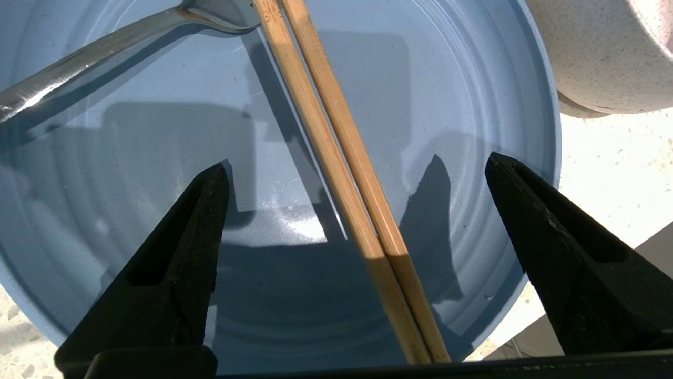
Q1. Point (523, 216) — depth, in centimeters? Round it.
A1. 11 centimeters.

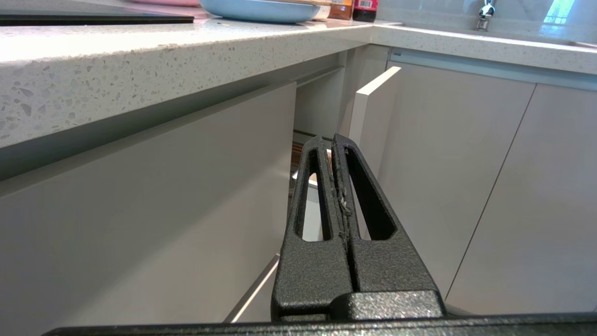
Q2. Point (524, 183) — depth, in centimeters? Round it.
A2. 73 centimeters.

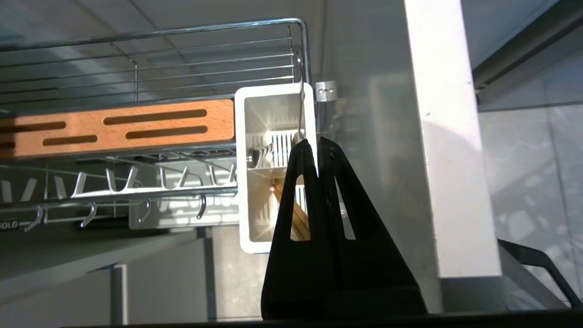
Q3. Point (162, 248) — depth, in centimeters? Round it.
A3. 58 centimeters.

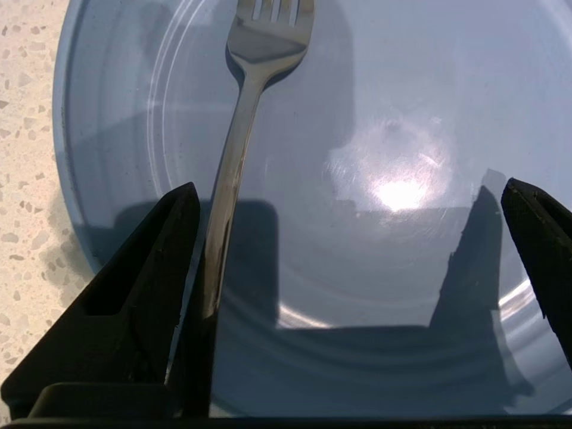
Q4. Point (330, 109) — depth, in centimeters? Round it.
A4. 13 centimeters.

